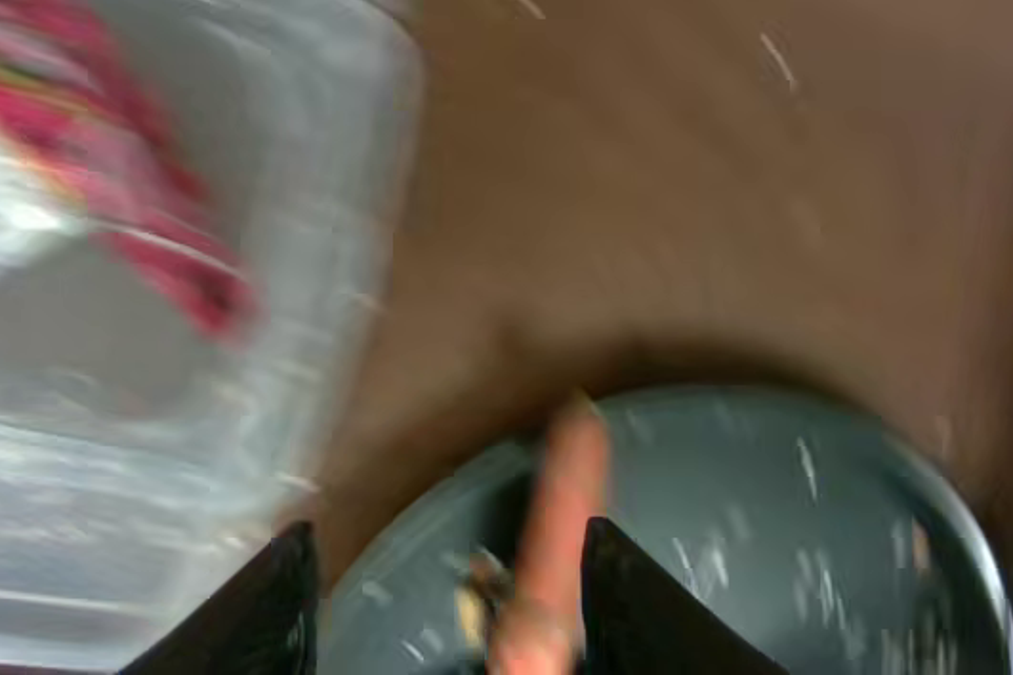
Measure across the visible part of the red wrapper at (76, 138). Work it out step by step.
True size ≈ 4.4 cm
Endpoints: (42, 177), (131, 77)
Size in the image = sqrt((131 - 42)^2 + (177 - 77)^2) = 134 px
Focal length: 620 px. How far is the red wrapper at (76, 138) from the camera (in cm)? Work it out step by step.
Depth = focal length * true size / size in the image = 620 * 4.4 / 134 = 20.4 cm
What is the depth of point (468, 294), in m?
0.248
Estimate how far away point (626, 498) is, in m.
0.266
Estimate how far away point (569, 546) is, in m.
0.237
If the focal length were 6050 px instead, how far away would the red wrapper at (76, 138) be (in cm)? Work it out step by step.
Depth = focal length * true size / size in the image = 6050 * 4.4 / 134 = 198.7 cm
